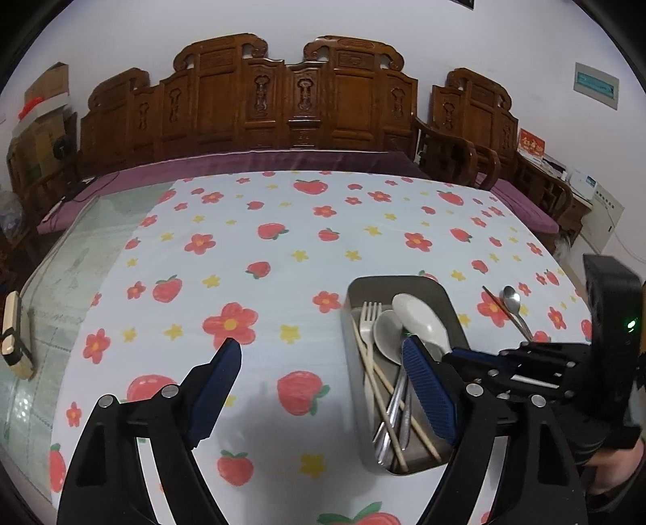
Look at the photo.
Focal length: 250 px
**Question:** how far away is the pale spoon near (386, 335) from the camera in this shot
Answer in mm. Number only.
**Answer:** 257

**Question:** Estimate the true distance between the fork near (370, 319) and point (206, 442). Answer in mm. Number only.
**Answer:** 222

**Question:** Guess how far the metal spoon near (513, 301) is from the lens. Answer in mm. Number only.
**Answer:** 316

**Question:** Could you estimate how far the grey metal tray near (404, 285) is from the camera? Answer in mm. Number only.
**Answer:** 289

